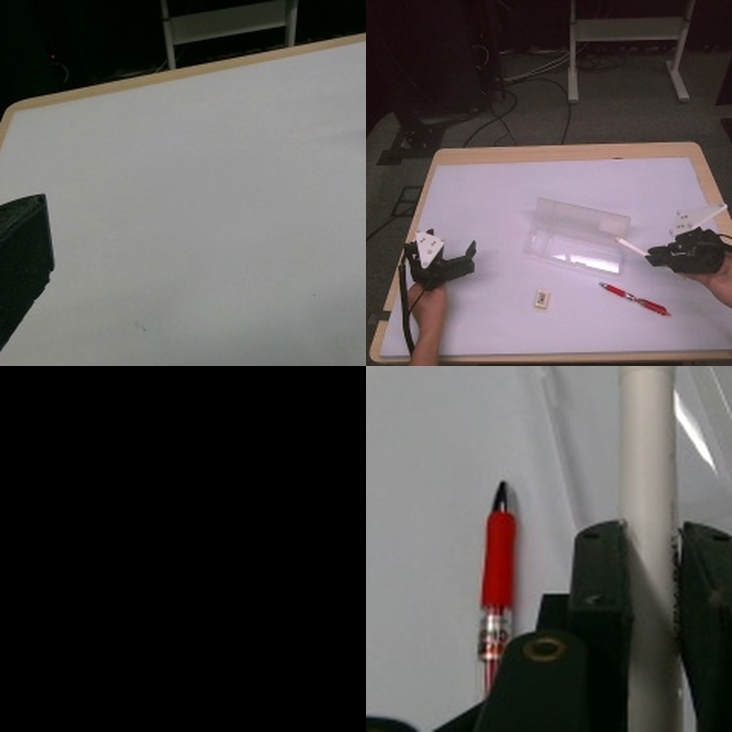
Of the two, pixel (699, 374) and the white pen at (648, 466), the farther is pixel (699, 374).
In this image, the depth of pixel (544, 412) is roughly 9.5 inches.
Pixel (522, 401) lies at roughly 9.6 inches from the camera.
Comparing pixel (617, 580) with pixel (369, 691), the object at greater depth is pixel (369, 691).
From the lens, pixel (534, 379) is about 9.8 inches away.
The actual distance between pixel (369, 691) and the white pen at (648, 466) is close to 6.0 inches.
